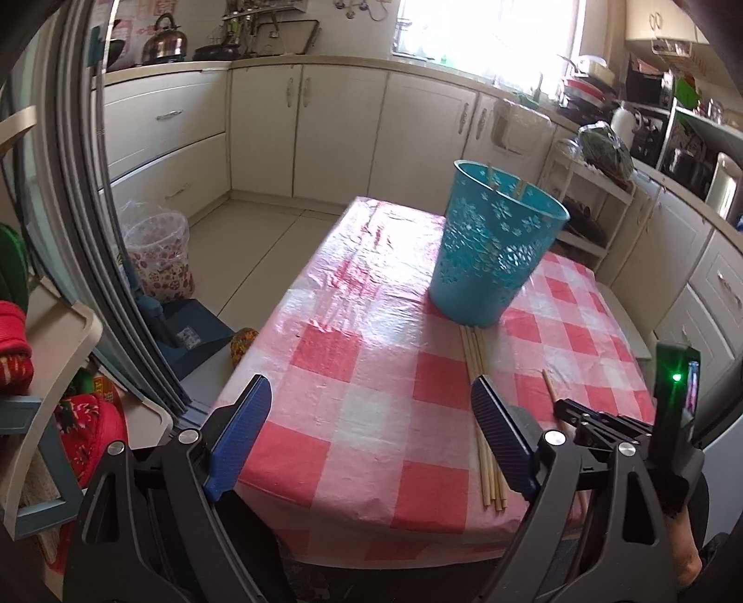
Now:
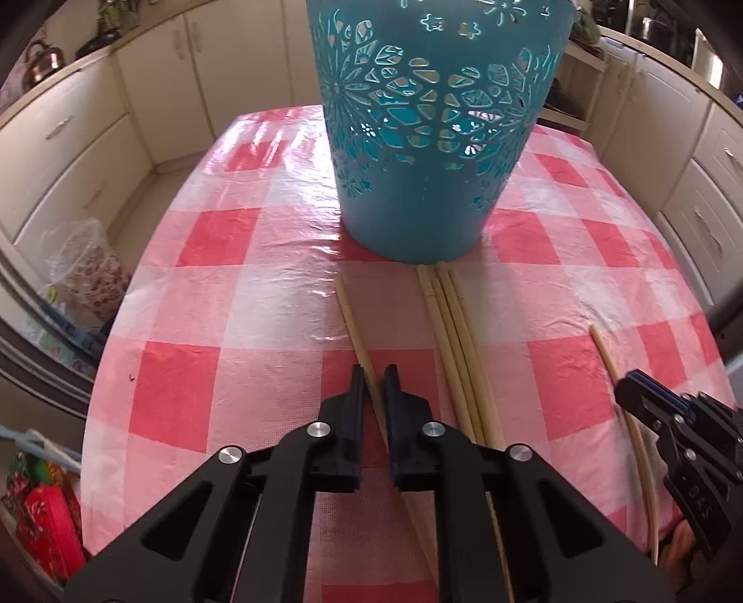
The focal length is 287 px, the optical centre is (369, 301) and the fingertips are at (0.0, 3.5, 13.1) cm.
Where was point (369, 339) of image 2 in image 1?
[439, 351]
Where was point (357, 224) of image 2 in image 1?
[439, 298]
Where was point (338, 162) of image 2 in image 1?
[444, 264]
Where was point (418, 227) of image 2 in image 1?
[471, 305]
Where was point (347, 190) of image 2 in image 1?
[442, 279]
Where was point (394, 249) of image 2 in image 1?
[454, 314]
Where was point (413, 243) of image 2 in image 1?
[466, 313]
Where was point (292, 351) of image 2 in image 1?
[403, 347]
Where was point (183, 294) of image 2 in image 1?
[336, 303]
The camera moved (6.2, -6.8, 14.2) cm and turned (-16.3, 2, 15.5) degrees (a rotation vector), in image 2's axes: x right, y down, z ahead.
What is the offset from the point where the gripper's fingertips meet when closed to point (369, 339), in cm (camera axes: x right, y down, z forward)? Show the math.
Match in image 1: (439, 351)
Lens distortion: small
Corrected for the turn = (439, 351) rotated by (16.3, -2, -15.5) degrees = (428, 251)
Shift in y = 251 − 339 = -88 px
Pixels from centre = 251 − 301 = -50 px
Depth = (focal length × move down − pixels from centre × move ahead) / shift = (287 × (-6.8) − (-50) × 14.2) / (-88) = (-1951.6 − (-710)) / (-88) = -1241.6 / (-88) = 14.1 cm
Right of the camera = (x − centre x) × depth / focal length = (369 − 369) × 14.1 / 287 = 0.0 cm
Down from the camera = (y − centre y) × depth / focal length = (339 − 301) × 14.1 / 287 = 1.9 cm
Offset = (right, down, depth) − fingertips = (0.0, 1.9, 14.1) − (0.0, 3.5, 13.1) = (0.0, -1.6, 1.0) cm
If I closed now, would that point be between the fingertips? maybe
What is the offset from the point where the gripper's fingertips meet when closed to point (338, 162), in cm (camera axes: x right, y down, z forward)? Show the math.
Match in image 1: (444, 264)
Lens distortion: too large to triangulate
Depth by eye ≈ 13.7 cm
Right of the camera ≈ -1.6 cm
Down from the camera ≈ -7.3 cm
Offset = (right, down, depth) − fingertips = (-1.6, -7.3, 13.7) − (0.0, 3.5, 13.1) = (-1.6, -10.8, 0.6) cm
If I closed now, would that point be between the fingertips? no
